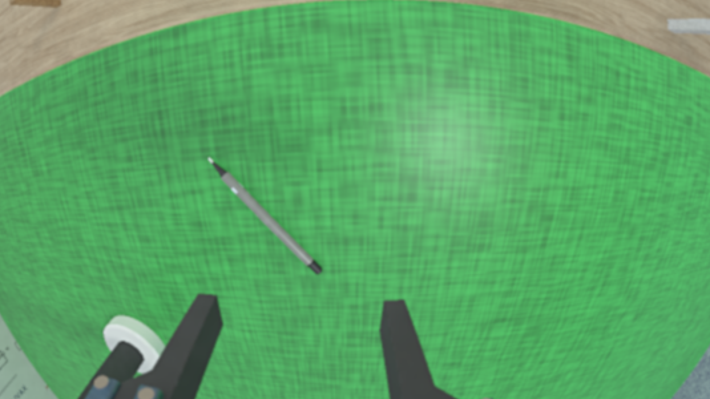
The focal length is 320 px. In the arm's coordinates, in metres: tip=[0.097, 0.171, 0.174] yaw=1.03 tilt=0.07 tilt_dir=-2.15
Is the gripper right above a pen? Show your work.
Pen: pixel (267, 220)
Spot straight below the gripper: (329, 185)
Offset right in the picture ≈ -0.047 m
Offset up in the picture ≈ -0.028 m
Picture right, in the arm's axes = (cos(yaw), sin(yaw)) = (cos(1.03), sin(1.03)) = (0.515, 0.857)
Picture up, in the arm's axes = (-sin(yaw), cos(yaw)) = (-0.857, 0.515)
Move = offset right × picture right + offset up × picture up = -0.047 × (0.515, 0.857) + (-0.028) × (-0.857, 0.515) = (0.000, -0.055) m
Goal = tip + move = (0.097, 0.171) + (0.000, -0.055) = (0.097, 0.116) m
Length of the move = √(0.000² + (-0.055)²) = 0.055 m
Lined up (within 0.02 m)? 0.055 ≥ 0.02, so no
